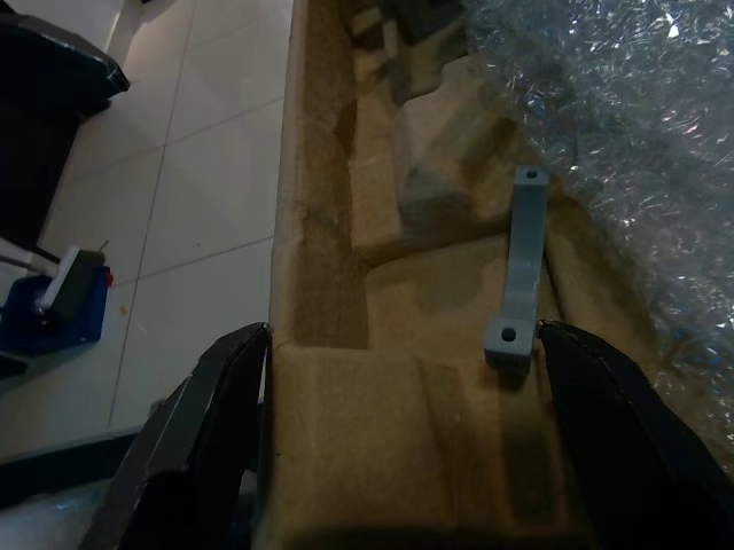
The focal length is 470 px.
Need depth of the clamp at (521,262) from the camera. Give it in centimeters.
11.9cm
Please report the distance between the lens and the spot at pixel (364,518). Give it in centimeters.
8.6cm
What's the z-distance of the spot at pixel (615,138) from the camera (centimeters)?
10.2cm
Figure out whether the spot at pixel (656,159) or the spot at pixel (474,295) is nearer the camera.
the spot at pixel (656,159)
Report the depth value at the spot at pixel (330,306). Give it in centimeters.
12.2cm
